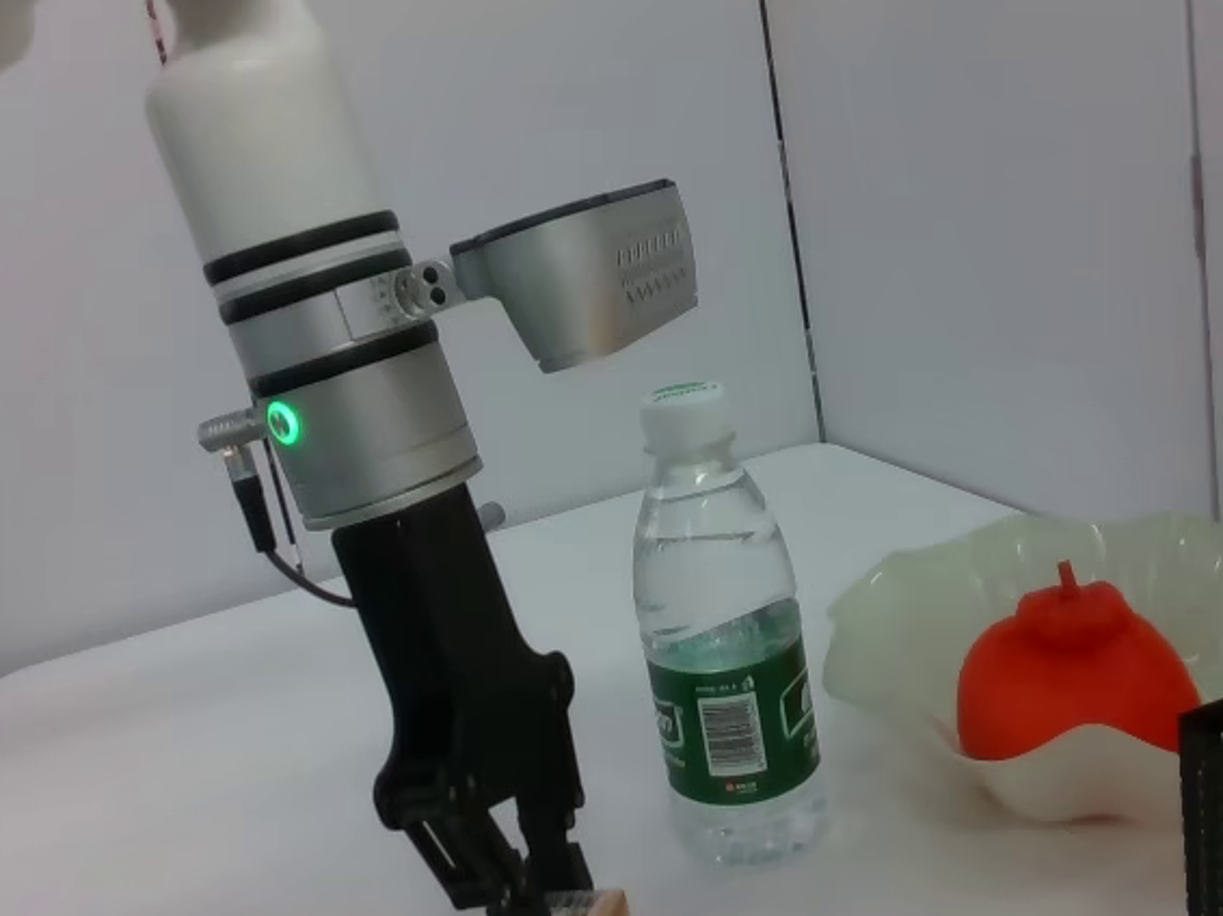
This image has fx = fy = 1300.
> Give your best guess for how wide the bottle is.
5.8 centimetres
